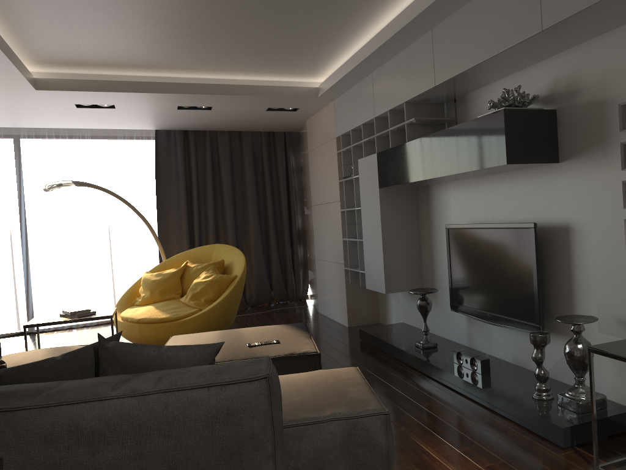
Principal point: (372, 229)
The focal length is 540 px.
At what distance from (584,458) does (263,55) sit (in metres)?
3.97

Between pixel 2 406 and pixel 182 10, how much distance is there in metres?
2.84

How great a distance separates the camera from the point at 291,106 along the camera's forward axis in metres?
6.05

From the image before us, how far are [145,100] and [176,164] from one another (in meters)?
1.92

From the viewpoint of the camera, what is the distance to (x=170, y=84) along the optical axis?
16.9ft

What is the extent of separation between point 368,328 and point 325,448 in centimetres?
308

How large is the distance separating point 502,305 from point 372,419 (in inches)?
65.3

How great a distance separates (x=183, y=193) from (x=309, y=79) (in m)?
2.63

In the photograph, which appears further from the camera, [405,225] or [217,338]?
[405,225]

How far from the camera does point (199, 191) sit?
292 inches

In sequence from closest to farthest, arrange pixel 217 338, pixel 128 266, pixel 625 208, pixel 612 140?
1. pixel 625 208
2. pixel 612 140
3. pixel 217 338
4. pixel 128 266

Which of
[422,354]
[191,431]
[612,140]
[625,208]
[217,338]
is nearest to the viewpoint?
[191,431]

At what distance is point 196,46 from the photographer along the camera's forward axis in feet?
14.5

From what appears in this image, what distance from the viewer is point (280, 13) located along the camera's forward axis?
12.5 feet

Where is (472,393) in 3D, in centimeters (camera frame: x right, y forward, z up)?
(63, 342, -104)

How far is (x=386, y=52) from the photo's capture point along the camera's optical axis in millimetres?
4273

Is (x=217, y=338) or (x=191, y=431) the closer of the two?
(x=191, y=431)

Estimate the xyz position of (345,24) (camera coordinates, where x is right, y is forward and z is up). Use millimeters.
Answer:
(-206, 4119, 1572)

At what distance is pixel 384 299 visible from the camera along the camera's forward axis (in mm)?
5933

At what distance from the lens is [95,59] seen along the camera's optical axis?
4579 mm

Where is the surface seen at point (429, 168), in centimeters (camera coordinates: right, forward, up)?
(42, 396, 45)

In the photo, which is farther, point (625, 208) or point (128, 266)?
point (128, 266)

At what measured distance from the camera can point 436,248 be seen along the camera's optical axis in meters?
4.74
